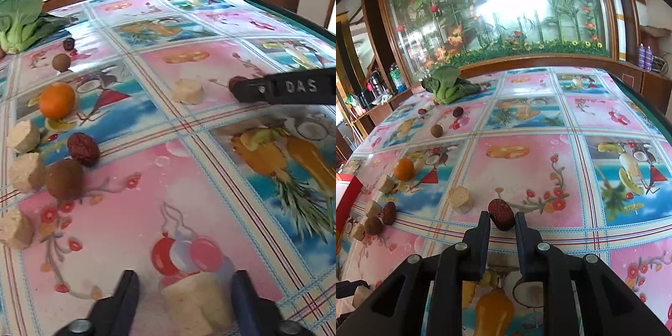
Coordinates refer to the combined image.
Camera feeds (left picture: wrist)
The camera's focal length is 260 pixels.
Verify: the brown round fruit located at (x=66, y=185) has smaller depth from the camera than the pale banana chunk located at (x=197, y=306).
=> no
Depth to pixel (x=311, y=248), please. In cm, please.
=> roughly 12 cm
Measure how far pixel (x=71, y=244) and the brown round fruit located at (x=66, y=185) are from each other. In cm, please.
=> roughly 3 cm
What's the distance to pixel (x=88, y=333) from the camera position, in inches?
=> roughly 3 in
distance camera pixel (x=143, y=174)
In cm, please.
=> roughly 16 cm
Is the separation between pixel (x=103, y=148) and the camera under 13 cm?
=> no
